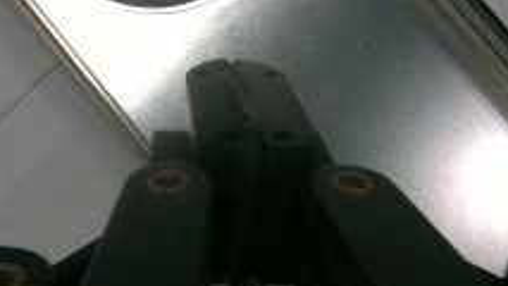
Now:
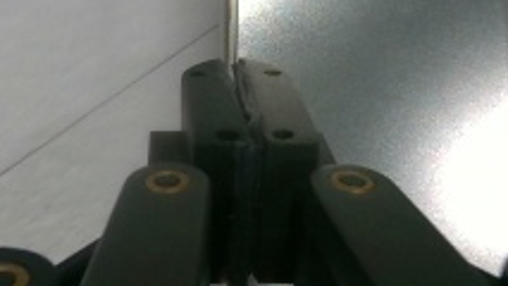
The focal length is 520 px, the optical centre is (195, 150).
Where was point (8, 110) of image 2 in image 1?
out of view
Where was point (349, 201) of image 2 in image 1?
on the gripper
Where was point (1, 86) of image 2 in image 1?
out of view
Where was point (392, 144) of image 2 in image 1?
out of view
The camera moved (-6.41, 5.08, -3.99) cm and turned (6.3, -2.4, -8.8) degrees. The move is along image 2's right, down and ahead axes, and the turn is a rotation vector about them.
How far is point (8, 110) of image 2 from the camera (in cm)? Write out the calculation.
Match in image 1: out of view, so can't triangulate
Depth ≈ 13.2 cm
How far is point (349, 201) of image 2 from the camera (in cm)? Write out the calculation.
Match in image 1: it moves with the camera, so can't triangulate
Depth ≈ 7.5 cm
